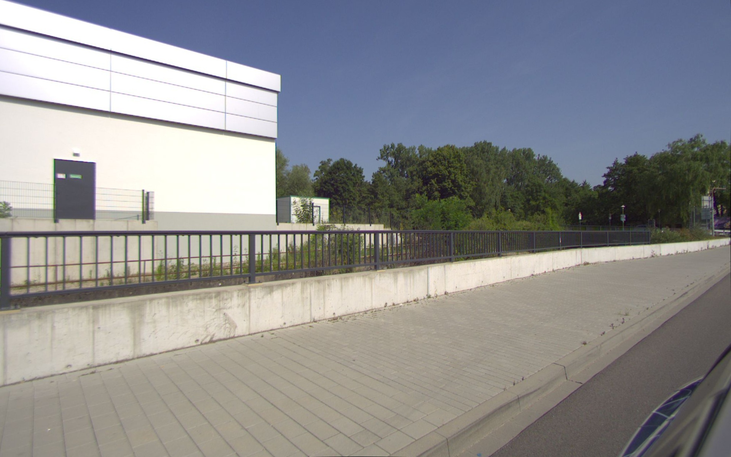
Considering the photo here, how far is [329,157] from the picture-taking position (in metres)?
71.1

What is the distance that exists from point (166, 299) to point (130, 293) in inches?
38.4

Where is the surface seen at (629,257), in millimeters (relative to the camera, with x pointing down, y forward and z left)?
(1471, 17343, -12325)

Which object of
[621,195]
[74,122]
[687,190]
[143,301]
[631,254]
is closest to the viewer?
[143,301]

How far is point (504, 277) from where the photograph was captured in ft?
32.7

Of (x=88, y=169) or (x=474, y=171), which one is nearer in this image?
(x=88, y=169)

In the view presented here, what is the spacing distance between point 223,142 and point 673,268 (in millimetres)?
17700

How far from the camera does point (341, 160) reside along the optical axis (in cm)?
6761

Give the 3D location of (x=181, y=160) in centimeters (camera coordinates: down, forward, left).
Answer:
(-253, 1562, 741)

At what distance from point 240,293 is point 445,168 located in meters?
66.8

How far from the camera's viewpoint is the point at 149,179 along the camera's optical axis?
48.9 feet

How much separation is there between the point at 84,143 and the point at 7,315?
286 inches

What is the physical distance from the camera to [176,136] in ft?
50.9

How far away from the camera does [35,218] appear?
1151 centimetres

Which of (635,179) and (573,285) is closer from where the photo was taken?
(573,285)

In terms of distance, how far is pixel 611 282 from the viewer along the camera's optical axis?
9477 mm

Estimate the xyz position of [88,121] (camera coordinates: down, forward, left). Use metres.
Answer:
(-3.58, 13.74, 9.89)

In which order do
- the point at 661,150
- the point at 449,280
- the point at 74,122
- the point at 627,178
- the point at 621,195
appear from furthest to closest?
the point at 621,195 → the point at 627,178 → the point at 661,150 → the point at 74,122 → the point at 449,280

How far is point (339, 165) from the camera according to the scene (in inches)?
2594

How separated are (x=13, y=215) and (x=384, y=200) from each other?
2376 inches

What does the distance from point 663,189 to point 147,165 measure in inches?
2997

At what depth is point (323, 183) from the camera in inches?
2570

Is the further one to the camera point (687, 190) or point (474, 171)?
point (474, 171)
